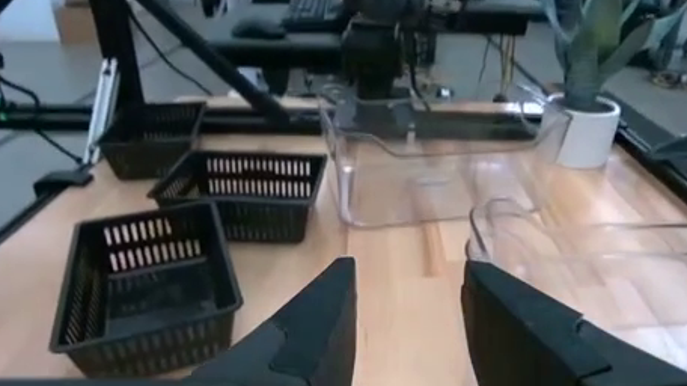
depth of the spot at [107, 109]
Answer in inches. approximately 26.7 inches
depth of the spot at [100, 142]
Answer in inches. approximately 22.8 inches
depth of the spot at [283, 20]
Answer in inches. approximately 41.3 inches
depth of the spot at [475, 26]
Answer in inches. approximately 38.8 inches
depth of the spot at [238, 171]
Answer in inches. approximately 21.6 inches
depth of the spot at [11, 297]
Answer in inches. approximately 16.3 inches
